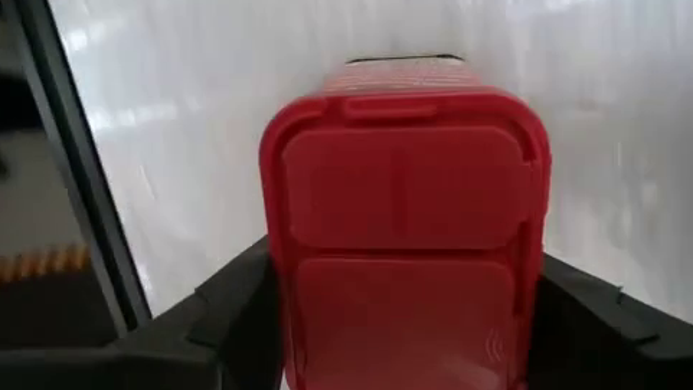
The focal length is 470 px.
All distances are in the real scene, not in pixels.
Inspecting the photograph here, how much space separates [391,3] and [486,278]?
0.105m

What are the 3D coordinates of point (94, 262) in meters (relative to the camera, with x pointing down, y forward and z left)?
(0.030, 0.206, 0.111)

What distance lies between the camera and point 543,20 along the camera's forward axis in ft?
0.462

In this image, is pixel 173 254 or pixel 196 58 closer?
pixel 196 58

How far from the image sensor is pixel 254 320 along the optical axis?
75mm

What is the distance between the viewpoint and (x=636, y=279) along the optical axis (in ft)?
0.515

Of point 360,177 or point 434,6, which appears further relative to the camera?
point 434,6

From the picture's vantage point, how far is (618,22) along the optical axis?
0.137 meters

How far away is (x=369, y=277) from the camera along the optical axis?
0.081 m

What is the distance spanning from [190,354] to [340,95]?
42mm

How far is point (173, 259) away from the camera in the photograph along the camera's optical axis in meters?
0.197

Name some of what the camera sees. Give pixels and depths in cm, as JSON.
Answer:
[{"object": "red cube-like plastic spice box", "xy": [404, 251], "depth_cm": 8.0}]

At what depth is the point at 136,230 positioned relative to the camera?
7.76 inches

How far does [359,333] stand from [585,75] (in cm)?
11.1

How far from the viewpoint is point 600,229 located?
0.155 metres

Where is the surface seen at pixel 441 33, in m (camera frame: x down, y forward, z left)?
(-0.052, 0.149, -0.031)

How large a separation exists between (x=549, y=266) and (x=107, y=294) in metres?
0.192
